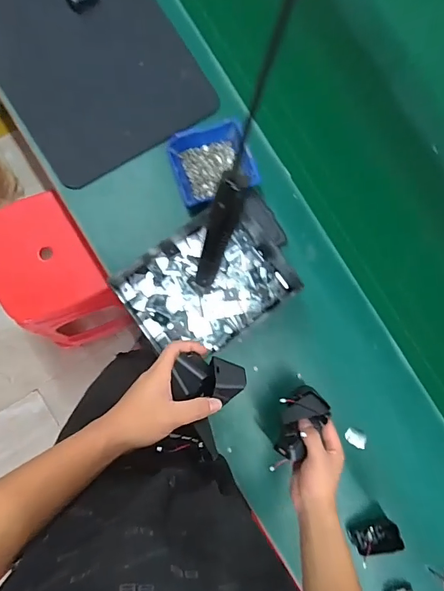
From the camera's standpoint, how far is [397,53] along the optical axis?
2.723 ft

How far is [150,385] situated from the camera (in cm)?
45.4

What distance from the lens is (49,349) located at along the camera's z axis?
54.00 inches

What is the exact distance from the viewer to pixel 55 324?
1056 mm

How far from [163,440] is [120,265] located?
12.32 inches

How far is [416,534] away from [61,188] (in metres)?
0.84

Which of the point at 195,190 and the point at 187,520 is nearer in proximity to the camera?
the point at 187,520

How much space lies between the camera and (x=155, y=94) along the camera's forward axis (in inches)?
27.39

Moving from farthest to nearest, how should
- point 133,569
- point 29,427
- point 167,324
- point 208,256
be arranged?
point 29,427 → point 167,324 → point 208,256 → point 133,569

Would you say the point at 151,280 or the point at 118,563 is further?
the point at 151,280

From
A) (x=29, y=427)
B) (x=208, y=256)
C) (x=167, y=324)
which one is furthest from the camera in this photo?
(x=29, y=427)

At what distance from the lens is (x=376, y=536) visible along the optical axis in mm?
662

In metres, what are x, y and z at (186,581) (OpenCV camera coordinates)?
(-0.022, 0.176, 0.255)

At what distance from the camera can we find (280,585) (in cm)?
36.6

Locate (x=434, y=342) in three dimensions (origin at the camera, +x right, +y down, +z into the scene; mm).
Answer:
(374, 82, 736)

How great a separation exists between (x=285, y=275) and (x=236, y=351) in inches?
5.78

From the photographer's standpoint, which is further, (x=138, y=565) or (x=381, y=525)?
(x=381, y=525)

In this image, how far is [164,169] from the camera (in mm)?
690

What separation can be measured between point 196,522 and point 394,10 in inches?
37.69

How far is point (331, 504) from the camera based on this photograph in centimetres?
53.3

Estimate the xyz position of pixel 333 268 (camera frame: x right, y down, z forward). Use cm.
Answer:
(18.8, -4.7, 70.8)

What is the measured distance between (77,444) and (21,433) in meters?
1.11

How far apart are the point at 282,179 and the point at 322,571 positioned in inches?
22.31
